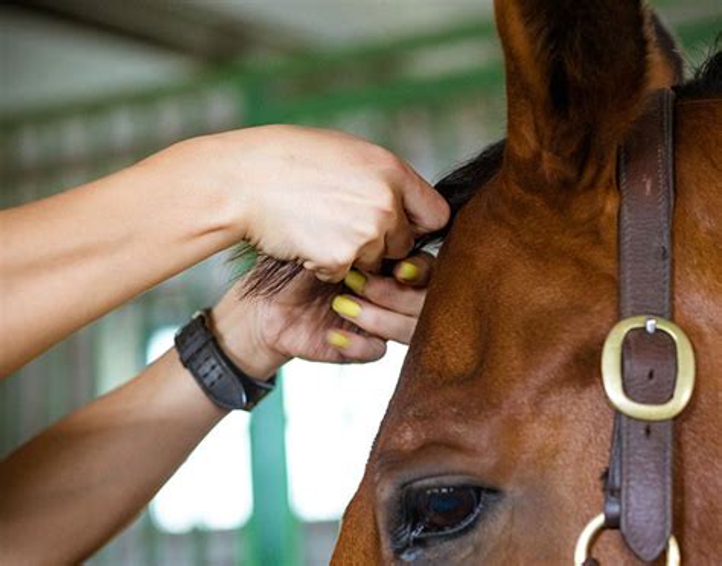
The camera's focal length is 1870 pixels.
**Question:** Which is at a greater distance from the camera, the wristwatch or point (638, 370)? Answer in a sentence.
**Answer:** I'd go with the wristwatch.

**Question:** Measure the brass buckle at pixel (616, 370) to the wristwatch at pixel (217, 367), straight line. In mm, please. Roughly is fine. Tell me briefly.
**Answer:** 332 mm or so.

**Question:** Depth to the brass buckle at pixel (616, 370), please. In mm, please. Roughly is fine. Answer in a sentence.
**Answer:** It's roughly 722 mm from the lens.

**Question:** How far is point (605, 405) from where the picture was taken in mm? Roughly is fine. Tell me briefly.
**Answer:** Approximately 730 mm.

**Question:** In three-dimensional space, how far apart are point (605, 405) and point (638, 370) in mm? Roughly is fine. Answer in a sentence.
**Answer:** They're about 21 mm apart.

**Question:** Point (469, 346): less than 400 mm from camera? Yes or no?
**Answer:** No

